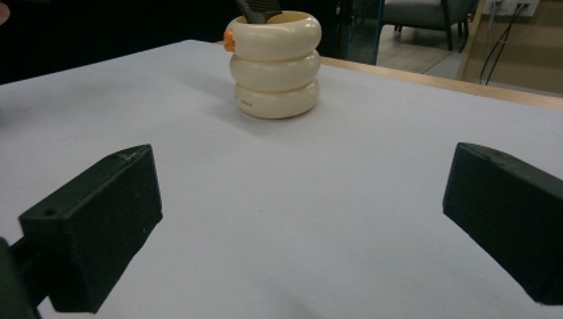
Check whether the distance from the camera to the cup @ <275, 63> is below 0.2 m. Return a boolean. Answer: false
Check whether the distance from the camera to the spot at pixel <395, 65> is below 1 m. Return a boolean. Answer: false
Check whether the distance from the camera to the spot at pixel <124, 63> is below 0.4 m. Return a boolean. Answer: false
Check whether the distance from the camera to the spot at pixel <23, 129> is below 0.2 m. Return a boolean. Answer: false
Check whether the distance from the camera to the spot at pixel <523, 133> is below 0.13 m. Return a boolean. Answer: false
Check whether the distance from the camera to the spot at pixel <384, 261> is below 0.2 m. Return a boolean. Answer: true
